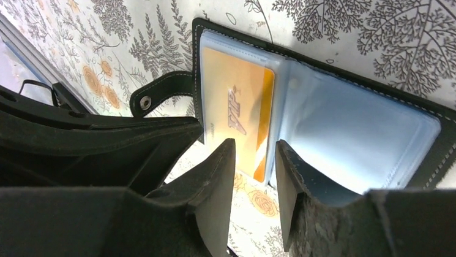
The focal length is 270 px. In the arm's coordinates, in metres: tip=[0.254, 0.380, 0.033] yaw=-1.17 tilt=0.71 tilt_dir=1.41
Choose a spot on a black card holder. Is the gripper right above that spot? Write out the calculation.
Black card holder: at (179, 83)
Going straight down, the gripper lands at: (269, 133)
Error right in the image: about -0.078 m
Error up in the image: about 0.013 m
Image right, in the arm's axes = (cos(yaw), sin(yaw)) = (cos(-1.17), sin(-1.17)) = (0.390, -0.921)
Image up, in the arm's axes = (-sin(yaw), cos(yaw)) = (0.921, 0.390)
Move = error right * image right + error up * image up = -0.078 * (0.390, -0.921) + 0.013 * (0.921, 0.390) = (-0.018, 0.077) m
Goal = tip + move = (0.254, 0.380) + (-0.018, 0.077) = (0.236, 0.457) m
Length of the move = sqrt((-0.018)^2 + 0.077^2) = 0.079 m
Lined up (within 0.02 m)? 0.079 >= 0.02, so no
